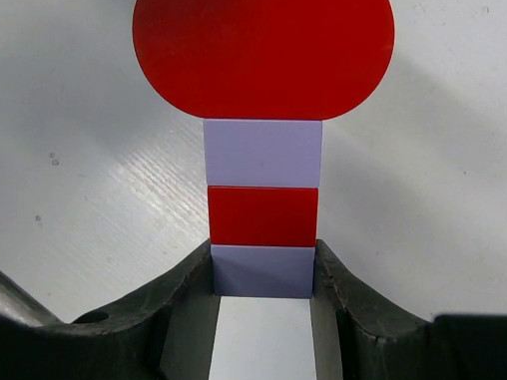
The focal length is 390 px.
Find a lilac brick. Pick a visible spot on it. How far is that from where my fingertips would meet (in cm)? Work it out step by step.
Where the fingertips would meet: at (265, 248), depth ≈ 14.9 cm
Lilac brick: at (248, 152), depth ≈ 11.1 cm
Ahead = object depth − fingertip depth = 11.1 − 14.9 = -3.8 cm
Right of the fingertips ≈ -0.4 cm
Down from the fingertips ≈ -3.2 cm
Straight-line distance = √(ahead² + right² + down²) = √((-3.8)² + (-0.4)² + (-3.2)²) = 5.0 cm
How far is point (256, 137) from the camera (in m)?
0.109
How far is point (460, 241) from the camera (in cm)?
23.7
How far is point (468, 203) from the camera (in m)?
0.235
